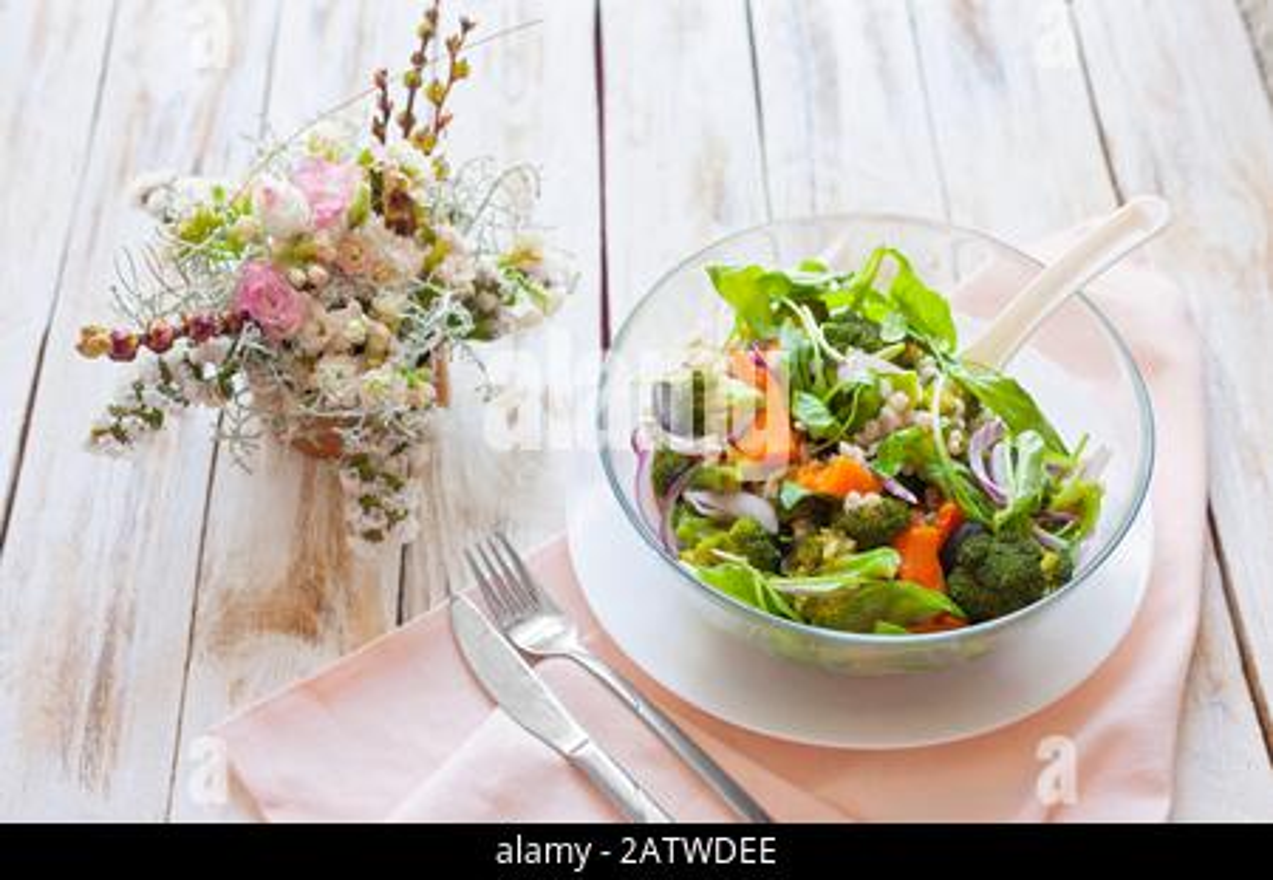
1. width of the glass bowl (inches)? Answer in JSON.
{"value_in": 9.4}
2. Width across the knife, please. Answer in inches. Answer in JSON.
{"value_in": 0.7}
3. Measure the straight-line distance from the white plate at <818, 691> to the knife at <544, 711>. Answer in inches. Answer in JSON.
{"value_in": 4.3}
